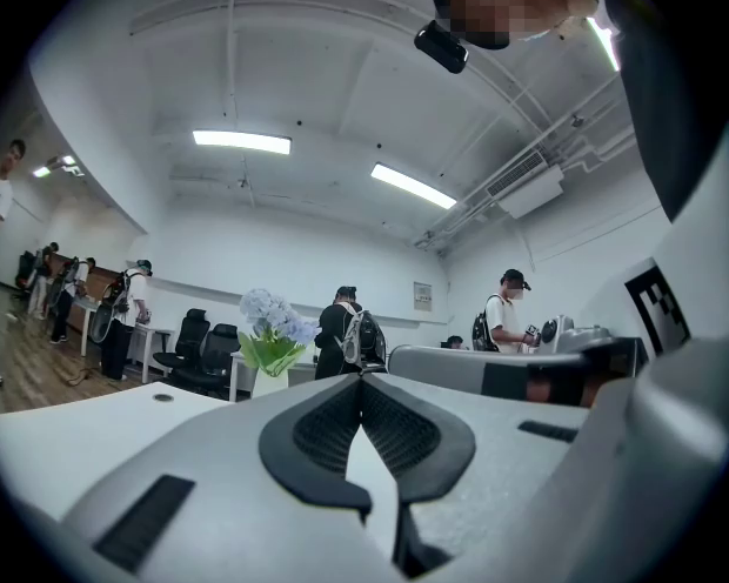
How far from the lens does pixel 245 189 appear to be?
2296mm

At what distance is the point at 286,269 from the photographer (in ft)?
8.517

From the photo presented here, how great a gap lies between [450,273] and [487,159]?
2227 millimetres

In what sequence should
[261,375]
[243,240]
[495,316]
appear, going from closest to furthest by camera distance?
[261,375] → [495,316] → [243,240]

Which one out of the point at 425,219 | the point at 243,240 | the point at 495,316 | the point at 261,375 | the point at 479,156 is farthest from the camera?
the point at 425,219

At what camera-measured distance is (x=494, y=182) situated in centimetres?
180.2

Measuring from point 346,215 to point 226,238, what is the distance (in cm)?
202.4

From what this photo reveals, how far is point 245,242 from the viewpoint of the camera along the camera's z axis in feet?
8.004

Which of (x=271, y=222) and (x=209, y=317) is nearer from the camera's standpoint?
(x=209, y=317)

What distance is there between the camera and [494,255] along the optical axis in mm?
2642

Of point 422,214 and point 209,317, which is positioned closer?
point 209,317

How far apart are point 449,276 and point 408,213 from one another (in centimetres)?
159.2

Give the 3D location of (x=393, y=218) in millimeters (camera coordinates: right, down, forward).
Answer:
(535, -1361, 3130)

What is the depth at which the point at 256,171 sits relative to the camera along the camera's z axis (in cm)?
211.9

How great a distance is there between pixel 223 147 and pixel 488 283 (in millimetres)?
4630

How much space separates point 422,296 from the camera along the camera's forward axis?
10.929 ft

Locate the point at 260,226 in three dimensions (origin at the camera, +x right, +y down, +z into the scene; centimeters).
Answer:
(-170.7, -107.7, 257.4)

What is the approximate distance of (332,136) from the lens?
5.917 ft

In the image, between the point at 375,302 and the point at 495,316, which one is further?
the point at 375,302

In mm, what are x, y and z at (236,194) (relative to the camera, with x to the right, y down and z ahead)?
(-2126, -1629, 2365)

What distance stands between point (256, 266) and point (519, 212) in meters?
3.981

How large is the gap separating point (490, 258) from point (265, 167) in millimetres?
3909

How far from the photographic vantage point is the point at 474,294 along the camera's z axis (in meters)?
2.933
